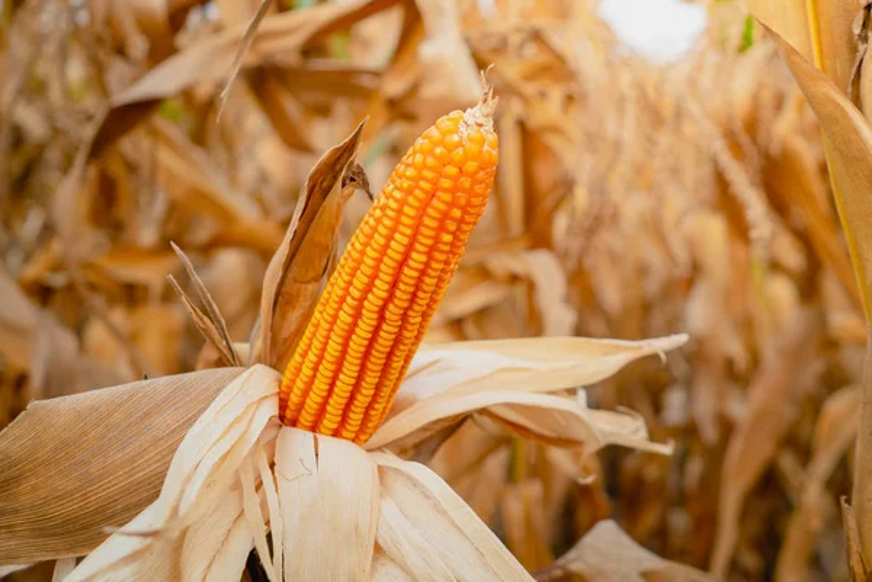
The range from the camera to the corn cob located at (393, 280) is 415 millimeters.
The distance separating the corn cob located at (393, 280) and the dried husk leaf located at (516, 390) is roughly 104 millimeters.
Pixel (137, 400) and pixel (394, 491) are 117 millimeters apart.
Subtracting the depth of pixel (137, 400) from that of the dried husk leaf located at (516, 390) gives 67 millimeters.
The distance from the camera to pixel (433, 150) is 395 millimeters.
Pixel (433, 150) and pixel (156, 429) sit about 163 millimeters from each other.
